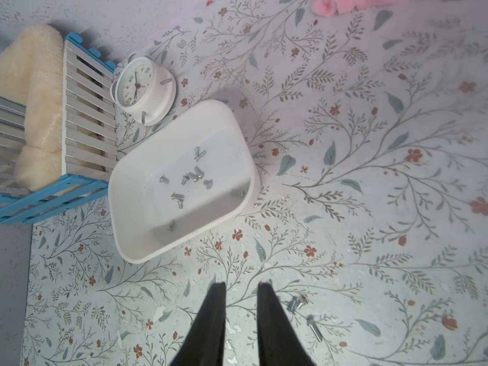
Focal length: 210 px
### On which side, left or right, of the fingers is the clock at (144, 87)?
Going by the photo, left.

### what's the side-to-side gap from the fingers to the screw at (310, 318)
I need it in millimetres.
87 mm right or so.

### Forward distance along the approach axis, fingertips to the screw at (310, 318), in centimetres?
9.5 cm forward.

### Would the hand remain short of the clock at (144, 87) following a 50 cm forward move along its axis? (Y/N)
N.

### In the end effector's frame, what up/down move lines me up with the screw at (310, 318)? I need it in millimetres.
It's 173 mm down in the gripper's frame.

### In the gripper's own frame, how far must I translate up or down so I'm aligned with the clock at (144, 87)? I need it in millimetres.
Shift 61 mm up.

